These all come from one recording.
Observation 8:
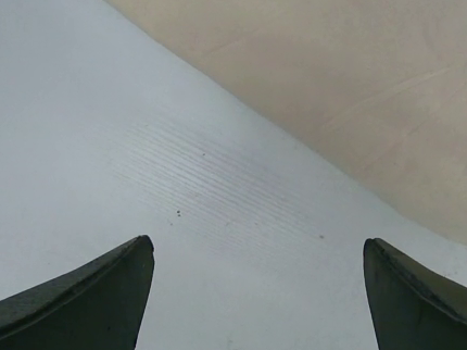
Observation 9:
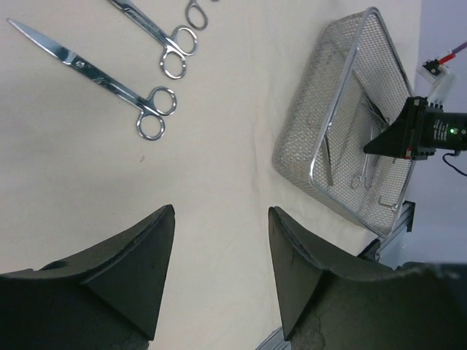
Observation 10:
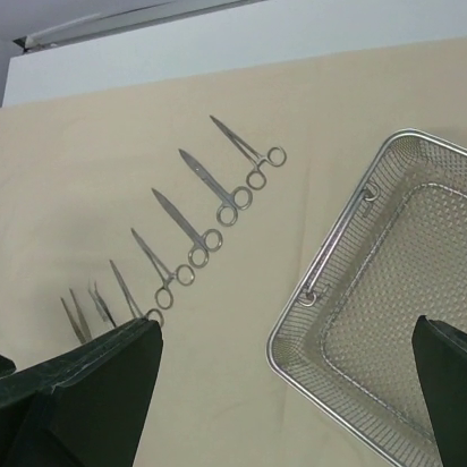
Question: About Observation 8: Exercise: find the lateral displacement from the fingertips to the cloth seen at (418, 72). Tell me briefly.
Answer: Looks like 4.1 inches to the right.

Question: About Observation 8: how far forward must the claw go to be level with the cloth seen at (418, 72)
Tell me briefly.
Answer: 7.0 inches along the approach axis.

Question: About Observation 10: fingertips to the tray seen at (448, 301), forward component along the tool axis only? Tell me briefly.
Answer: 6.4 inches or so.

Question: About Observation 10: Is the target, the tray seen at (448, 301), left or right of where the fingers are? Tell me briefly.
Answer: Should be right.

